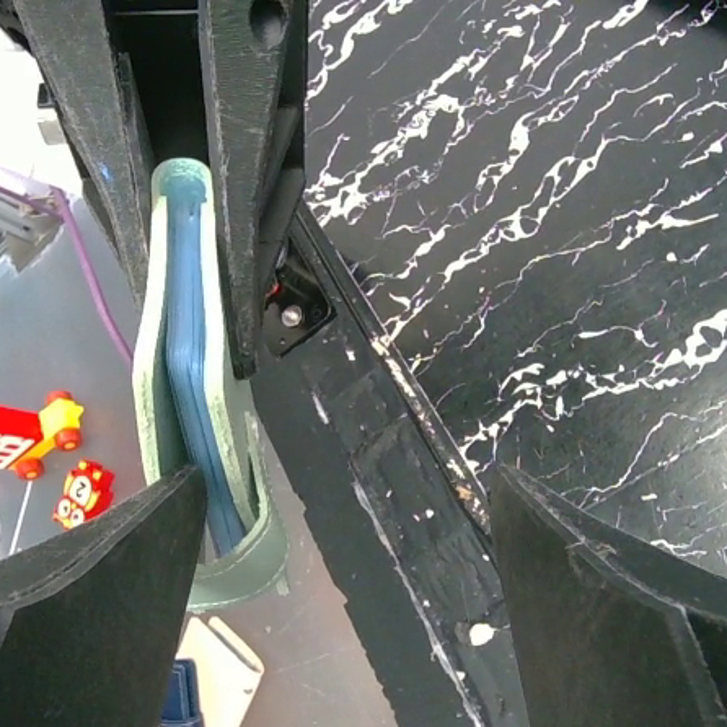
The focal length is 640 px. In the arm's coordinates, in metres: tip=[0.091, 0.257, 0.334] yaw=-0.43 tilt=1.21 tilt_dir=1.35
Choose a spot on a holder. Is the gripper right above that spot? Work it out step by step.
Holder: pixel (176, 351)
Going straight down, the gripper lands at: (580, 551)
Gap right in the image ~ -0.013 m
Gap up in the image ~ 0.019 m
Image right, in the arm's axes = (cos(yaw), sin(yaw)) = (cos(-0.43), sin(-0.43)) = (0.909, -0.417)
Image up, in the arm's axes = (-sin(yaw), cos(yaw)) = (0.417, 0.909)
Move = gap right * image right + gap up * image up = -0.013 * (0.909, -0.417) + 0.019 * (0.417, 0.909) = (-0.004, 0.023) m
New position = tip + move = (0.091, 0.257) + (-0.004, 0.023) = (0.087, 0.280) m
Length of the move = sqrt((-0.004)**2 + 0.023**2) = 0.023 m
Lined up (within 0.02 m)? 0.023 >= 0.02, so no
